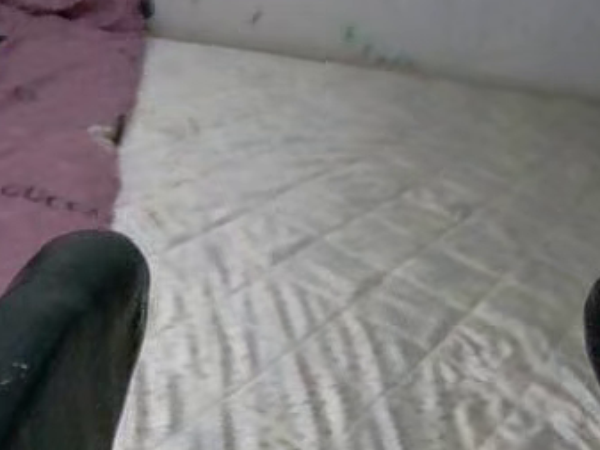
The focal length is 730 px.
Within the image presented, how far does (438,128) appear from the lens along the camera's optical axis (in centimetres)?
122.7

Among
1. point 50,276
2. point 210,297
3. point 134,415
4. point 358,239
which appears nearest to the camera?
point 50,276

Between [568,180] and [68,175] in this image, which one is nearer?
[68,175]

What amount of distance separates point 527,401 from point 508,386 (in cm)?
2.3

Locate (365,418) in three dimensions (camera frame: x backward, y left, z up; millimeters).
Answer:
(-612, -56, -166)

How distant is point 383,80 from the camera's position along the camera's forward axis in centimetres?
138.8

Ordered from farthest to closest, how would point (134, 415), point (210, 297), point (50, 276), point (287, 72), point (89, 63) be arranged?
point (287, 72)
point (89, 63)
point (210, 297)
point (134, 415)
point (50, 276)

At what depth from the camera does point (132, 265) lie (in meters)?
0.097

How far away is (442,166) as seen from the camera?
1096mm

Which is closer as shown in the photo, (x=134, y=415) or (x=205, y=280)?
(x=134, y=415)

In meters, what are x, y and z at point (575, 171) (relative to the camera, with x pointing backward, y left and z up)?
(-1.197, -0.463, 0.089)

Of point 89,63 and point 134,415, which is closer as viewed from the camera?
point 134,415

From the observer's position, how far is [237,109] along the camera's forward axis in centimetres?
112.4

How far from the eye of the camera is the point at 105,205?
79.6 cm

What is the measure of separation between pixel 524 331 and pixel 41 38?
0.820m

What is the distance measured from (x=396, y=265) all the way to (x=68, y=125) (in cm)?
43.1

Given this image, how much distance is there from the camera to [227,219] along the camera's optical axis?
33.12 inches

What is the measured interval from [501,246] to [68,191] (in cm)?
52.4

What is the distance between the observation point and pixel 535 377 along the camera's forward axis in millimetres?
699

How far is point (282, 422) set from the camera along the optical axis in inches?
23.27

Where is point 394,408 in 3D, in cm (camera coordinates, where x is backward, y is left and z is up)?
(-62.8, -8.3, -16.1)

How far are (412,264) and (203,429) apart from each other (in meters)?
0.358

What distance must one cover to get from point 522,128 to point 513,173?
0.227 meters
